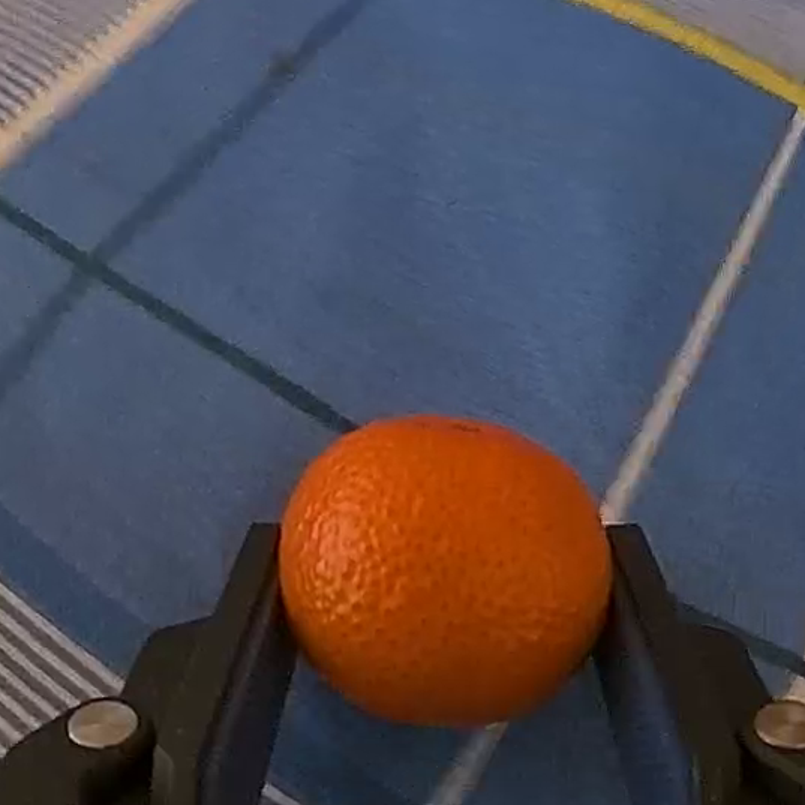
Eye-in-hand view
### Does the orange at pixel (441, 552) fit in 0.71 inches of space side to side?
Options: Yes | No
No

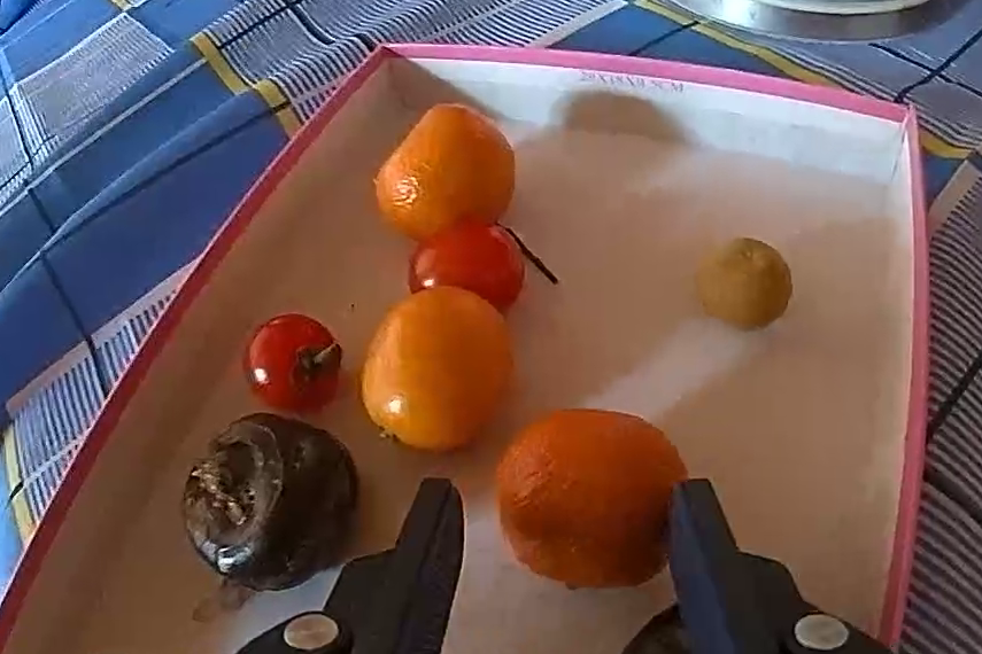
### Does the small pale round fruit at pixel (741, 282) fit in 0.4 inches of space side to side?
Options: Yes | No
No

